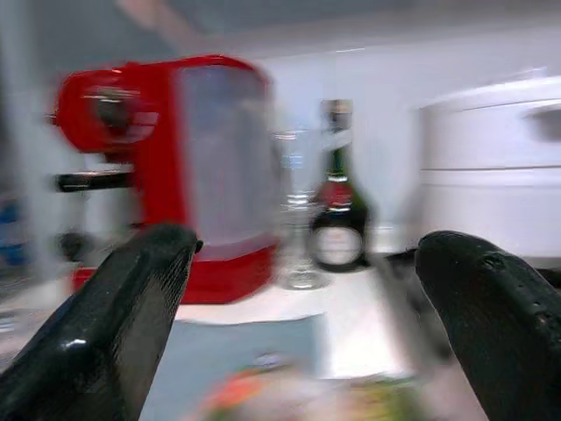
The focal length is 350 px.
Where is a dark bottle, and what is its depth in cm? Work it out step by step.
Location: (337, 245)
Endpoints: (336, 271), (349, 123)
Span in pixels = √((349 - 336)² + (271 - 123)²) = 149 px
Real span ≈ 20.8 cm
Distance = focal length × real span / span in pixels = 350 × 20.8 / 149 = 48.9 cm
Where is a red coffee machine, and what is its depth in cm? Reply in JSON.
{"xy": [186, 120], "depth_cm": 38.8}
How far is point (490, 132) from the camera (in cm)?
31.6
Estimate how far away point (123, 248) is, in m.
0.07
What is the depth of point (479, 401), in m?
0.08
